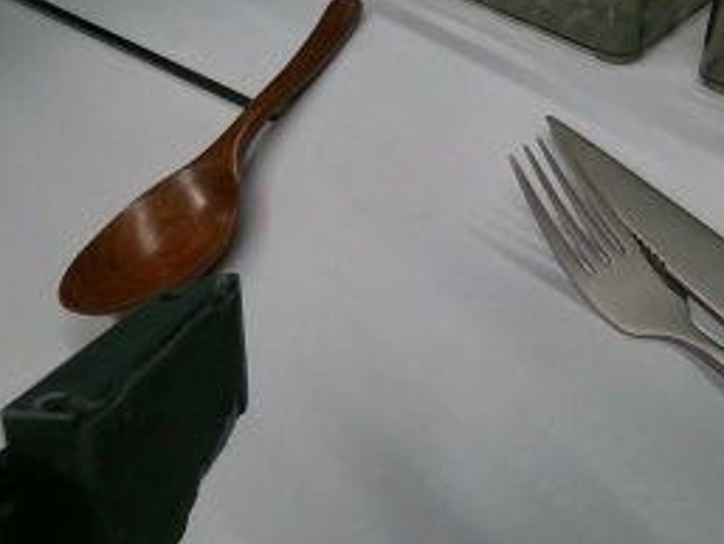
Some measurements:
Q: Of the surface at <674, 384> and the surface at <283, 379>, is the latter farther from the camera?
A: yes
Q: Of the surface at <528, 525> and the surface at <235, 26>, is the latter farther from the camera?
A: yes
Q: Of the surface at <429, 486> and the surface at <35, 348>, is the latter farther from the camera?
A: yes
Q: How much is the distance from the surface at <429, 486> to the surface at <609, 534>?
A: approximately 4.0 centimetres
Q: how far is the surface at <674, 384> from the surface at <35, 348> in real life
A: approximately 17.8 centimetres
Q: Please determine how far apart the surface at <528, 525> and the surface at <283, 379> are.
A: approximately 7.3 centimetres
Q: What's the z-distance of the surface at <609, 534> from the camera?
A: approximately 12.4 centimetres
